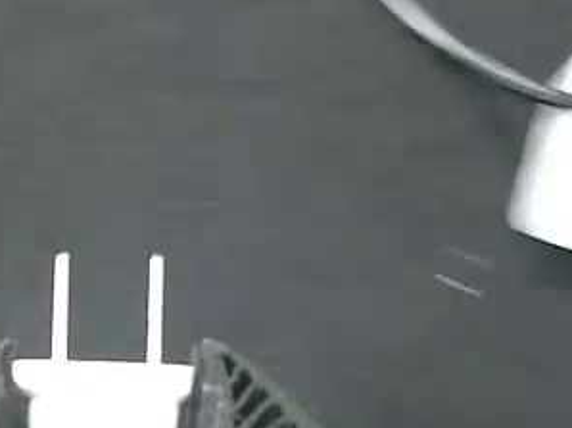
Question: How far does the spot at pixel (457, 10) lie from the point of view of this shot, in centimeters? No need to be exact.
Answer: 26

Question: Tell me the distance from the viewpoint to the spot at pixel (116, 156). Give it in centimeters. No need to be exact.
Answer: 23

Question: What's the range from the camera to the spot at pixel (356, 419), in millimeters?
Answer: 222

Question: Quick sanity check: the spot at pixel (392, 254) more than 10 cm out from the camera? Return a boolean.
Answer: true

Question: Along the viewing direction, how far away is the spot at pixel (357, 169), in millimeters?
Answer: 241

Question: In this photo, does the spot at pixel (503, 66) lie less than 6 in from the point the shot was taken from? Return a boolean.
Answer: false

